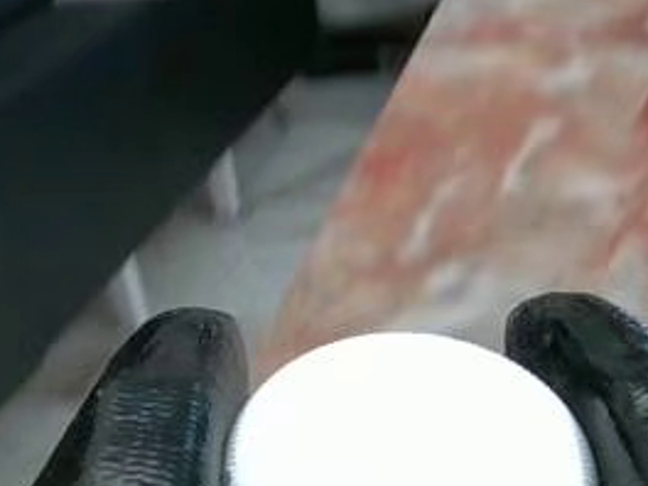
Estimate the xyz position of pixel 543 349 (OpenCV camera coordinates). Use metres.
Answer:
(0.020, 0.009, 0.090)

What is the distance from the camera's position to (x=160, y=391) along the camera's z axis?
2.96 inches

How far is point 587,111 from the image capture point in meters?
0.520

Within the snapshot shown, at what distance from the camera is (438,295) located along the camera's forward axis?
1.297ft

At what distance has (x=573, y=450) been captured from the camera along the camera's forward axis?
0.248ft

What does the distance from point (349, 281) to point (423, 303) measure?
0.037m

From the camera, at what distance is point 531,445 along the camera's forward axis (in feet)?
0.250

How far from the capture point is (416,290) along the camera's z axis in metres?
0.399

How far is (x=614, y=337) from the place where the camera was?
0.276 feet

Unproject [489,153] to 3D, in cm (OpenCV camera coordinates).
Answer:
(8.1, -4.4, 49.4)

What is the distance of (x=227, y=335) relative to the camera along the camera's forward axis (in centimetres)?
9.0

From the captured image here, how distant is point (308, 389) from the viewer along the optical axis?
0.082 metres

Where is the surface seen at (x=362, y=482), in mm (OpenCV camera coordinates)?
(3, 18, 74)

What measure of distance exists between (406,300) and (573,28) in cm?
30.5

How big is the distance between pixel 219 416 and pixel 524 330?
0.033 meters
